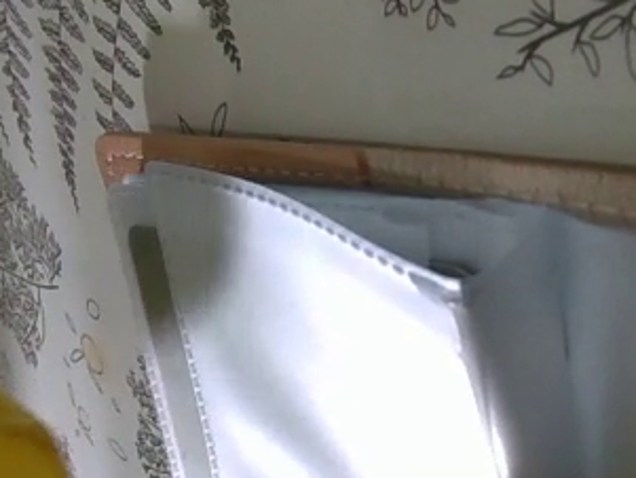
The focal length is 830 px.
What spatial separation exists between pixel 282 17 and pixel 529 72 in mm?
35

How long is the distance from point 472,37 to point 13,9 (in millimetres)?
109

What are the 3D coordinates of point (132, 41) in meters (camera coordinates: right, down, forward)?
(-0.026, -0.027, 0.126)

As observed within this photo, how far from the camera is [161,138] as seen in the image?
0.411 feet

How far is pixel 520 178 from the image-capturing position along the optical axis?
7.2 centimetres

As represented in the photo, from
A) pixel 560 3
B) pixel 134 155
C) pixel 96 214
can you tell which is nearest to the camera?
pixel 560 3

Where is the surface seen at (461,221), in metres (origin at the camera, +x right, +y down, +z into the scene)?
(0.013, -0.002, 0.077)

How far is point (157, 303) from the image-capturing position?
0.437ft

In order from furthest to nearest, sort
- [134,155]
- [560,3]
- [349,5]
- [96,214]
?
[96,214]
[134,155]
[349,5]
[560,3]

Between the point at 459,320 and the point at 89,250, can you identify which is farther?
the point at 89,250

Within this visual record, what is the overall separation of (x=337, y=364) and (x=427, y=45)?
3.7 centimetres

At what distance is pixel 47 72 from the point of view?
0.155 metres

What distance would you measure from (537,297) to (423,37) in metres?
0.027

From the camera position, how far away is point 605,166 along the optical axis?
66mm

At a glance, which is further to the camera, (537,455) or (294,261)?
(294,261)

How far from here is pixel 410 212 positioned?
0.082 metres

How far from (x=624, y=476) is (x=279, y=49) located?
0.060 m

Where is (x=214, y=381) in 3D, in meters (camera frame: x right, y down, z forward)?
(-0.015, 0.021, 0.125)

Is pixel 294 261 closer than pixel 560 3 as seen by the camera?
No

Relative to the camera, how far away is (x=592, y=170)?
0.067 m

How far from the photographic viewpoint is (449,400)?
8.0 cm

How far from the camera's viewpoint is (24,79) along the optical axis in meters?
0.165
